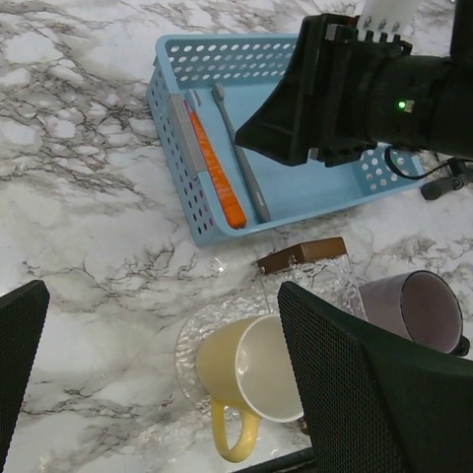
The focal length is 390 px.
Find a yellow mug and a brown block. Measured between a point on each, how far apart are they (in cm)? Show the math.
Yellow mug: at (250, 379), depth ≈ 37.8 cm
Brown block: at (303, 256), depth ≈ 37.0 cm
Offset in the image plane ≈ 13.1 cm
Depth offset = 37.8 − 37.0 = 0.8 cm
Distance = √(offset in the image plane² + depth offset²) = √(13.1² + 0.8²) = 13.1 cm
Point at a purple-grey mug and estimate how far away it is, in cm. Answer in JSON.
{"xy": [413, 310], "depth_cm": 44.2}
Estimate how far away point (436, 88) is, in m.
0.222
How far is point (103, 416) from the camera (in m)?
0.341
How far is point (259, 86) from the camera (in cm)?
51.2
